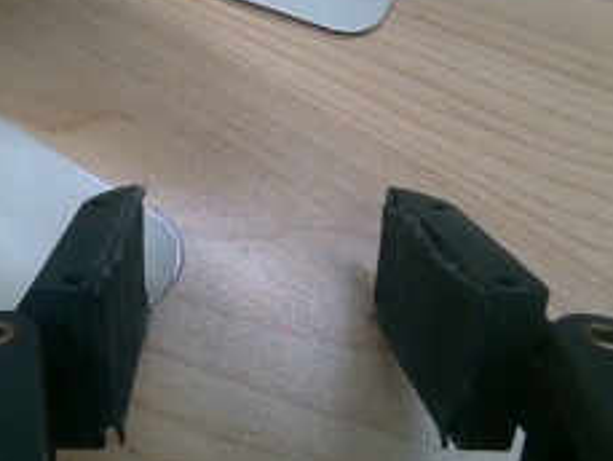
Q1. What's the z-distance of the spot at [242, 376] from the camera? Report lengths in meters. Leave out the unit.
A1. 0.103

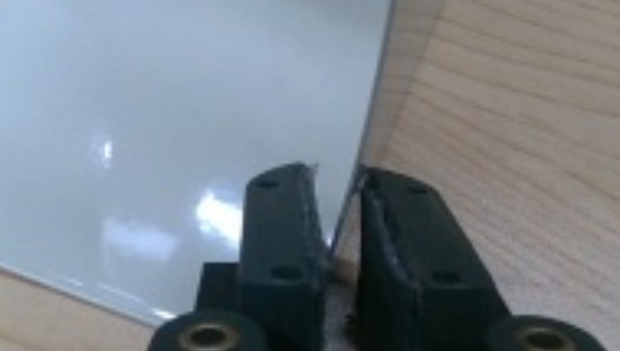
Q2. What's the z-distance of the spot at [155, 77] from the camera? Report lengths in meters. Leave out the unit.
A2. 0.136

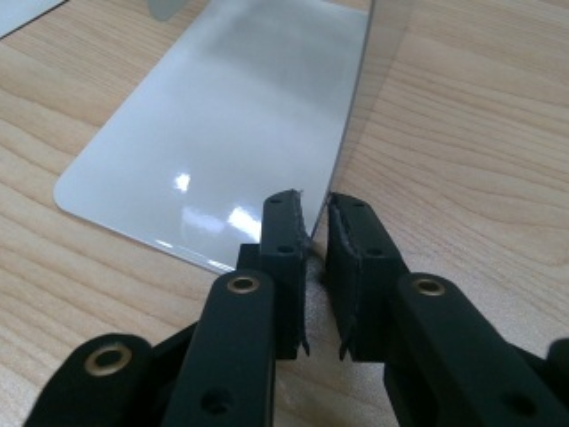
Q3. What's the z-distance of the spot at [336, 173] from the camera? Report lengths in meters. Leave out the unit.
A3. 0.130

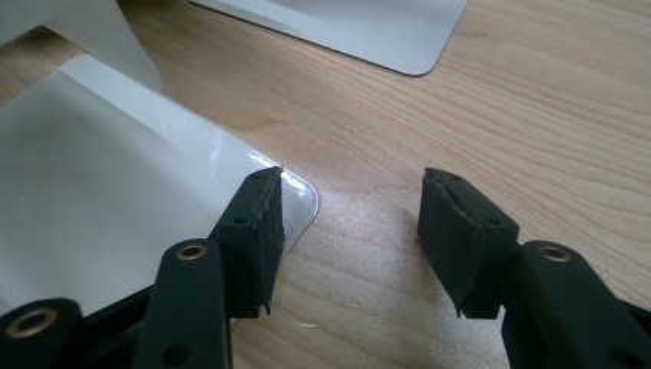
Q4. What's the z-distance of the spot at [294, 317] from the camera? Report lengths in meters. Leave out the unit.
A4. 0.097

